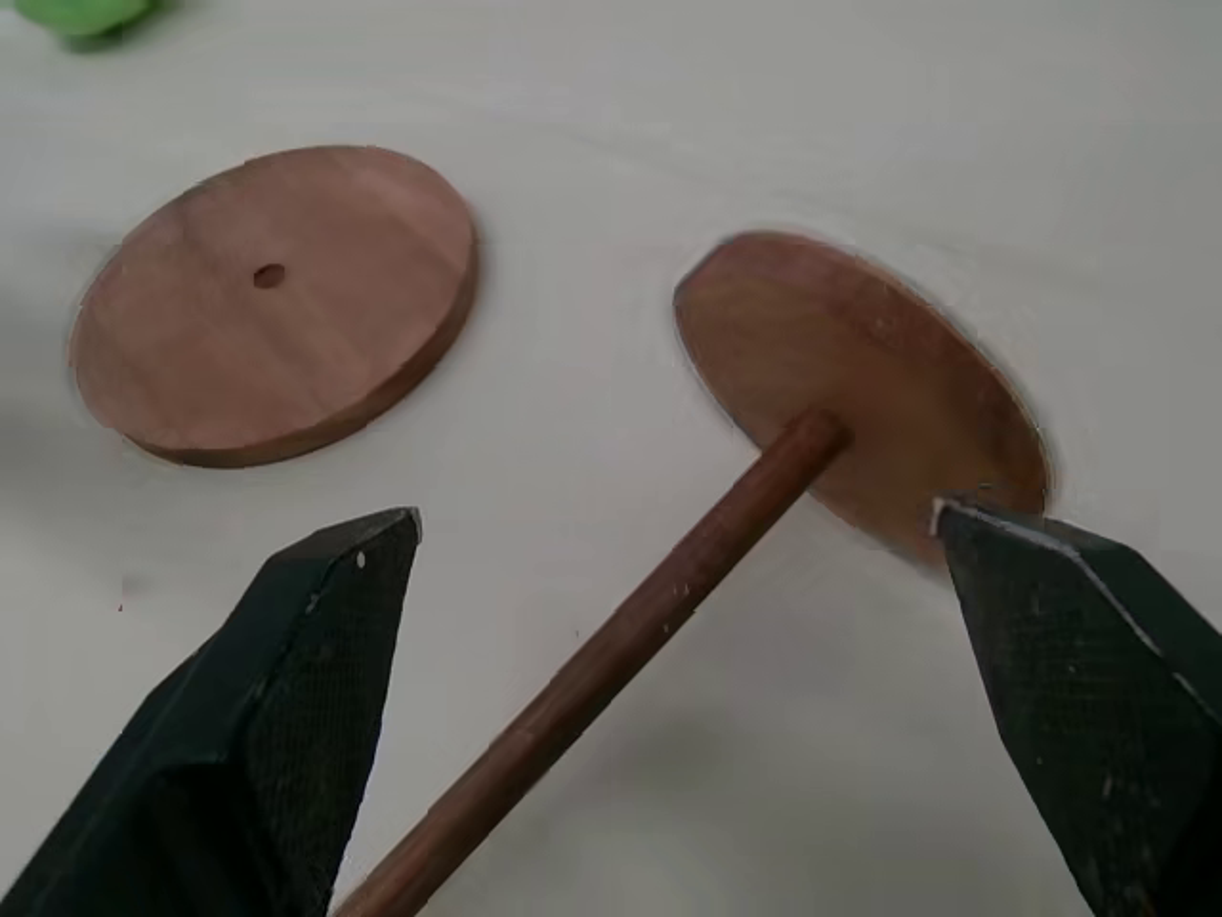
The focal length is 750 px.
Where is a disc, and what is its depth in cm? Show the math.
Pixel: (291, 295)
Endpoints: (87, 402), (468, 211)
Size in the image = √((468 − 87)² + (402 − 211)²) = 426 px
True size ≈ 14.4 cm
Distance from the camera = focal length × true size ÷ size in the image = 750 × 14.4 ÷ 426 = 25.4 cm
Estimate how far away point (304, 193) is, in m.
0.287
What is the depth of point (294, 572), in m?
0.073
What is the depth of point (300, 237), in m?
0.273
